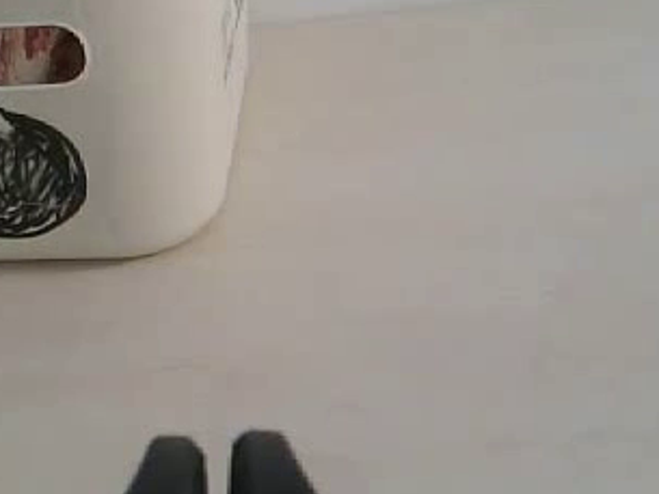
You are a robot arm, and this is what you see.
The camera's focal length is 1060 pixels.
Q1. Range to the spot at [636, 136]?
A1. The camera is 538 mm from the spot at [636, 136].

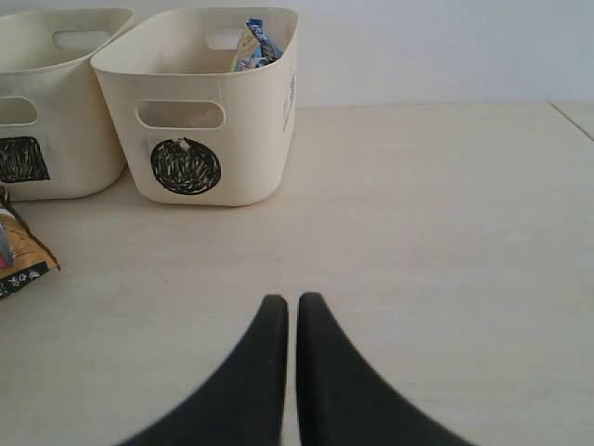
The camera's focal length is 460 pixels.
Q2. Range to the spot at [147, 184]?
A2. The camera is 467 mm from the spot at [147, 184].

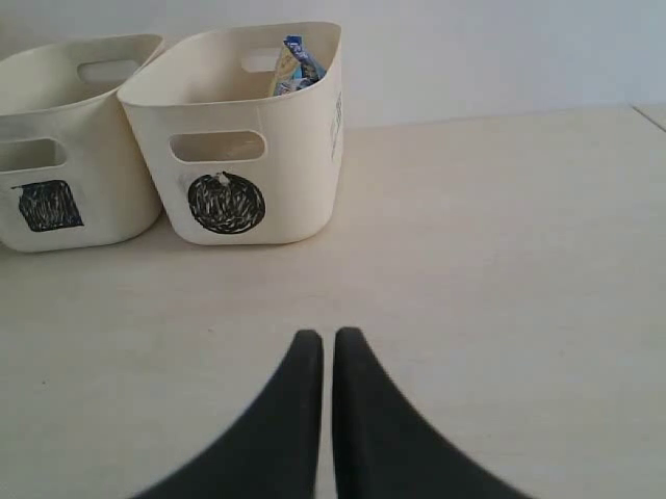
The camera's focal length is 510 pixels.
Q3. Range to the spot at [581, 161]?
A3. The camera is 550 mm from the spot at [581, 161].

